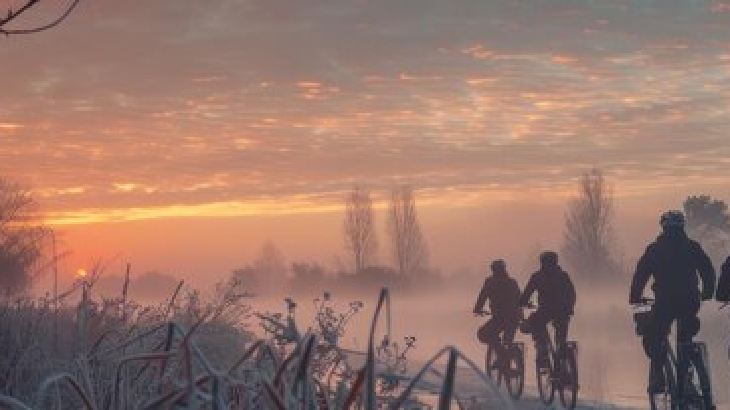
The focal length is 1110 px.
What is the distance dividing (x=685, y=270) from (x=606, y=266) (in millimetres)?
61222

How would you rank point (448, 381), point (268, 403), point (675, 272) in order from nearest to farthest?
1. point (448, 381)
2. point (268, 403)
3. point (675, 272)

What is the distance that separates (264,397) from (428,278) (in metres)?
77.6

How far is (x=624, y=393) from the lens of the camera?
65.6 ft

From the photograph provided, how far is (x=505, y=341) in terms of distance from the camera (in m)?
18.4

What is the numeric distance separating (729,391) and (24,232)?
89.6ft

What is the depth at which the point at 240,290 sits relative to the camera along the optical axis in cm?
1346

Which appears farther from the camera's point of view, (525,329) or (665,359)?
(525,329)

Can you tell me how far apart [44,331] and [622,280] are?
70.6 meters

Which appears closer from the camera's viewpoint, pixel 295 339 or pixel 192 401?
pixel 192 401

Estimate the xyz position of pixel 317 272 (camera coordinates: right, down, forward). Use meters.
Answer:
(-3.00, 4.27, 70.85)

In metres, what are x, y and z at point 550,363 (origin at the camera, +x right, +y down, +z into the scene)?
(2.83, 2.41, 16.88)

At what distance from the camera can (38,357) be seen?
518 cm

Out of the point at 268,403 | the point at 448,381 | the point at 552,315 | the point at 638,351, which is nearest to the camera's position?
the point at 448,381

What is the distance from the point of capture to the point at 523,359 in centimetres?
1827

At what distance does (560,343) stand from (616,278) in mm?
60419

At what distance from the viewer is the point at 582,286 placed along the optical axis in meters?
74.6

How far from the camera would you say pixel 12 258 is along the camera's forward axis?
3644 cm

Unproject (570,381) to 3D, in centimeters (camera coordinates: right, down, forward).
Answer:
(293, 250, 1576)

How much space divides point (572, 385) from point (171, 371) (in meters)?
12.9

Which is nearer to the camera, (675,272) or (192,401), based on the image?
(192,401)

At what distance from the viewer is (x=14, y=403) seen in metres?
1.66

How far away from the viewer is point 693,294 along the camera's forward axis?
12125mm
